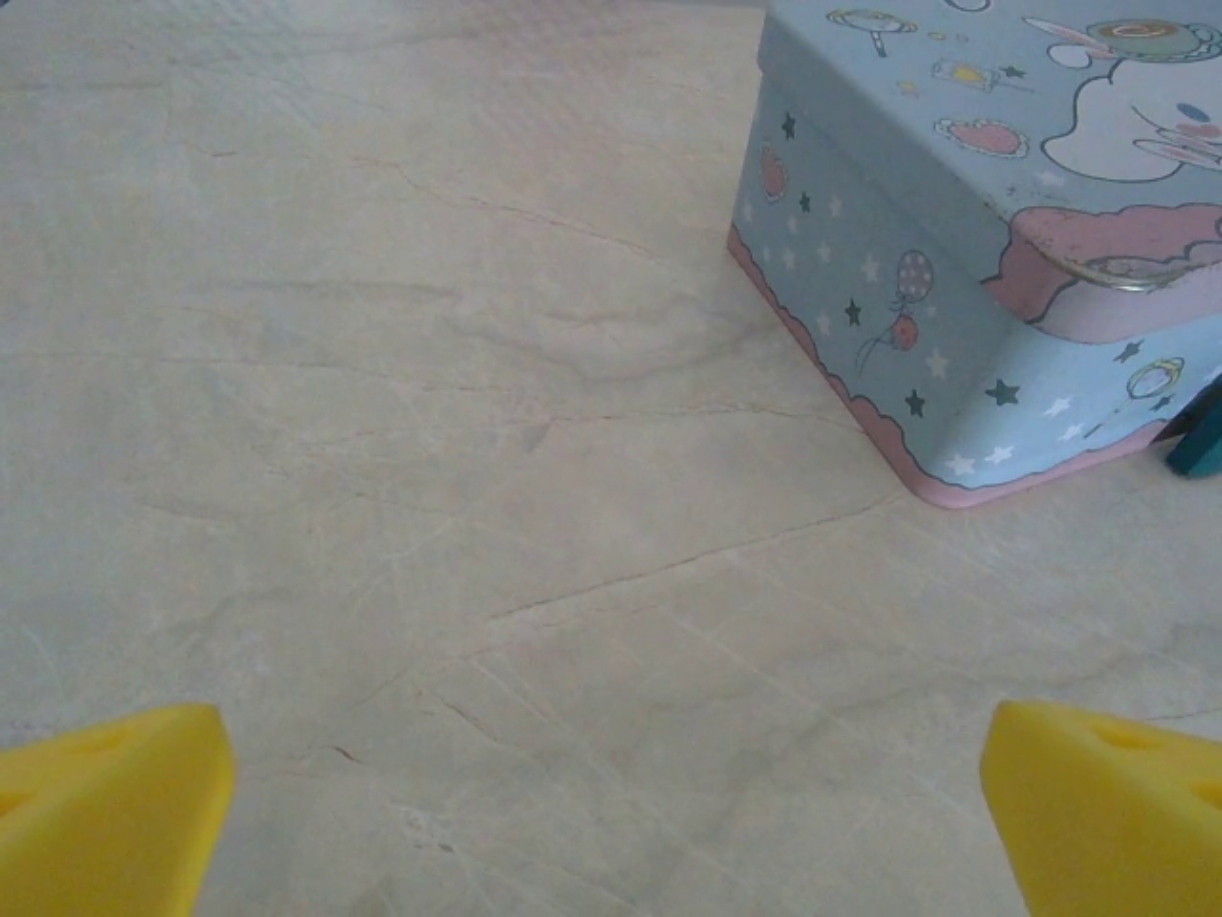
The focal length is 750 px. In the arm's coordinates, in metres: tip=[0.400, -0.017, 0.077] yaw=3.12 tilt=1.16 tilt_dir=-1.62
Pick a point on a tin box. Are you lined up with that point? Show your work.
Tin box: at (955, 251)
Going straight down, the gripper lands at: (584, 858)
Offset right in the image ≈ 0.073 m
Offset up in the image ≈ 0.100 m
Image right, in the arm's axes = (cos(yaw), sin(yaw)) = (cos(3.12), sin(3.12)) = (-1.000, 0.022)
Image up, in the arm's axes = (-sin(yaw), cos(yaw)) = (-0.022, -1.000)
Move = offset right * image right + offset up * image up = 0.073 * (-1.000, 0.022) + 0.100 * (-0.022, -1.000) = (-0.075, -0.098) m
Target = tip + move = (0.400, -0.017) + (-0.075, -0.098) = (0.325, -0.115) m
Distance to move = sqrt((-0.075)^2 + (-0.098)^2) = 0.123 m
Lined up (within 0.02 m)? 0.123 >= 0.02, so no
